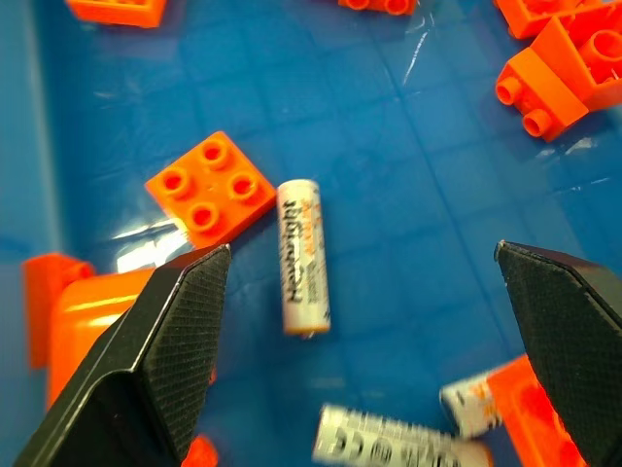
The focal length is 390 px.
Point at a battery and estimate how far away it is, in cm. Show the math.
Location: (301, 229)
Endpoints: (298, 180), (308, 337)
Apparent size = sqrt((308 - 298)**2 + (337 - 180)**2) = 157 px
Physical size ~ 5.0 cm
Distance = focal length * physical size / apparent size = 390 * 5.0 / 157 = 12.4 cm
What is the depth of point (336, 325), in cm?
12.4
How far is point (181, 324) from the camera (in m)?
0.070
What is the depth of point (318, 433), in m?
0.111
